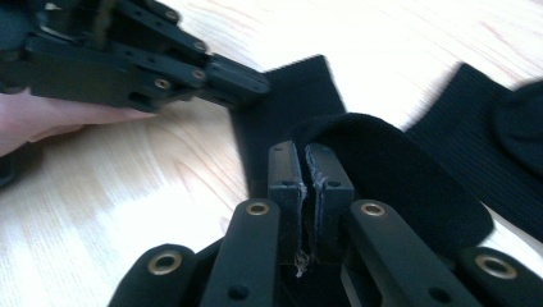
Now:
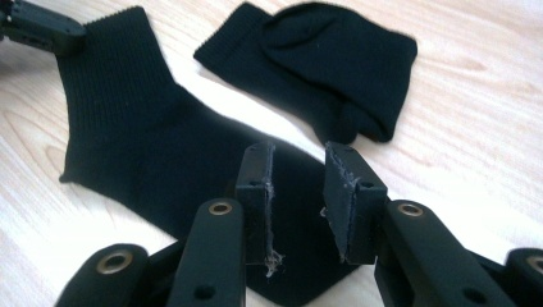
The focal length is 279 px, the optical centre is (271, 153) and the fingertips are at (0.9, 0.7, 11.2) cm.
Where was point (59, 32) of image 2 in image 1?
[248, 90]
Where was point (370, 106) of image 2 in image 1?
out of view
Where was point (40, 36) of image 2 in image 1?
[230, 95]
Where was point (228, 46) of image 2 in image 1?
[445, 124]
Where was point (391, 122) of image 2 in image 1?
out of view
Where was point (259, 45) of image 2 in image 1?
[491, 131]
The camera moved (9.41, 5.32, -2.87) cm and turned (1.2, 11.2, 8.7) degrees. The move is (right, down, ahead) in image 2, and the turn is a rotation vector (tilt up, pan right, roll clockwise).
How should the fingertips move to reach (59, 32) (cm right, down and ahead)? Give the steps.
Match in image 1: (248, 90)
Lens distortion: small
With the camera's turn undone = (248, 90) rotated by (-1.2, -11.2, -8.7) degrees = (183, 102)
Shift in x = 183 - 59 = 124 px
Pixels from centre = 183 - 271 = -88 px
Depth = (focal length * move right - pixels from centre * move ahead) / shift = (279 * 9.41 - (-88) * (-2.87)) / 124 = (2625.39 - 252.56) / 124 = 2372.83 / 124 = 19.1 cm
Right of the camera = (x - centre x) * depth / focal length = (59 - 271) * 19.1 / 279 = -14.5 cm
Down from the camera = (y - centre y) * depth / focal length = (32 - 153) * 19.1 / 279 = -8.3 cm
Offset = (right, down, depth) - fingertips = (-14.5, -8.3, 19.1) - (0.9, 0.7, 11.2) = (-15.4, -9.0, 7.9) cm
Between the fingers? no
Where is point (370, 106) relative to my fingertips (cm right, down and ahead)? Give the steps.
Match in image 1: out of view, so can't triangulate
Estimated depth ≈ 16.8 cm
Right of the camera = (x - centre x) * depth / focal length = (370 - 271) * 16.8 / 279 = 6.0 cm
Down from the camera = (y - centre y) * depth / focal length = (106 - 153) * 16.8 / 279 = -2.8 cm
Offset = (right, down, depth) - fingertips = (6.0, -2.8, 16.8) - (0.9, 0.7, 11.2) = (5.1, -3.5, 5.6) cm
Between the fingers? no
